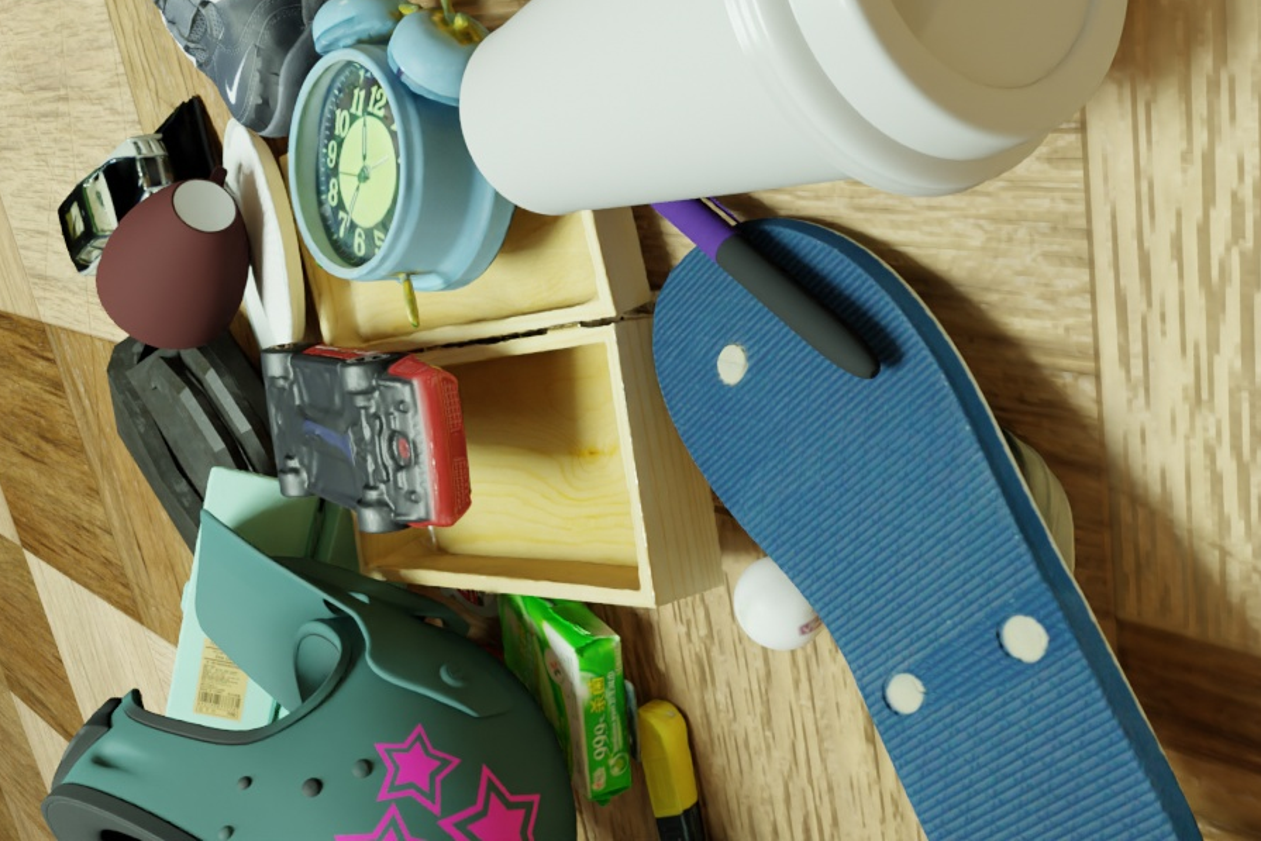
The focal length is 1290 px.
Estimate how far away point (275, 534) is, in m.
0.764
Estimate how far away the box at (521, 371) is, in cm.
64.4
